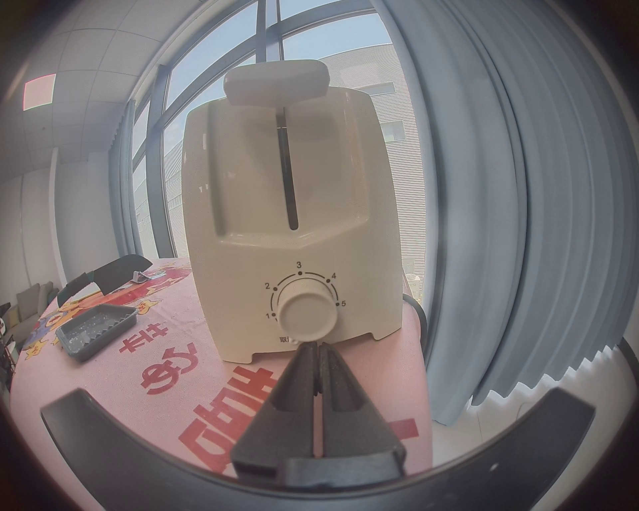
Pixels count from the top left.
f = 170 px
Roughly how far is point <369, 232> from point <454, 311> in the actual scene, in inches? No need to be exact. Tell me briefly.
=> distance from point <369, 232> to point <454, 311> is roughly 21 in
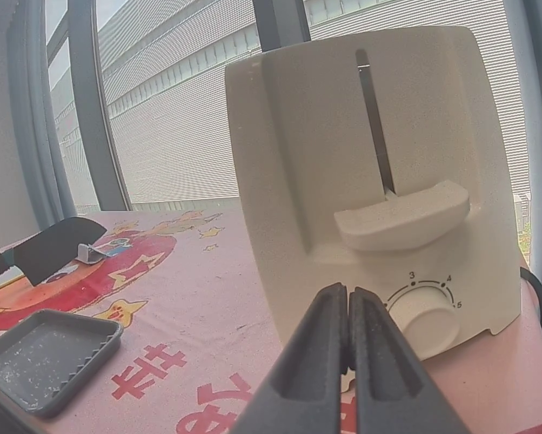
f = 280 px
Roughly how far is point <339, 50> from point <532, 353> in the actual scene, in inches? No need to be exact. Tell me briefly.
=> distance from point <339, 50> to point <532, 353> is roughly 7 in
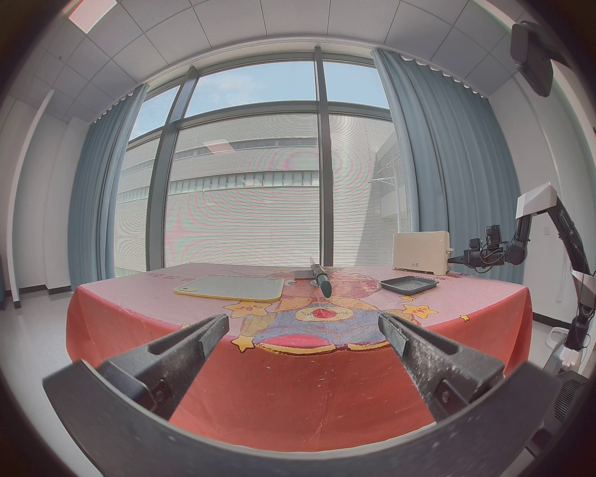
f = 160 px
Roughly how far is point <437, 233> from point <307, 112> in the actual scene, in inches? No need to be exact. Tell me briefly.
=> distance from point <437, 233> to point <307, 112> is roughly 50 in
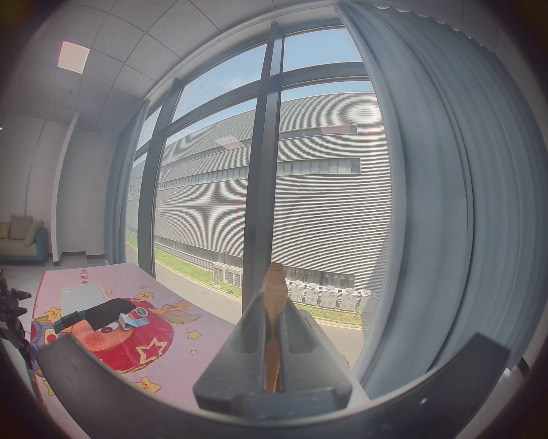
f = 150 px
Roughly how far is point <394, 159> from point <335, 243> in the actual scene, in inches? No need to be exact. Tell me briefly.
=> distance from point <394, 159> to point <335, 243> is roughly 14 in
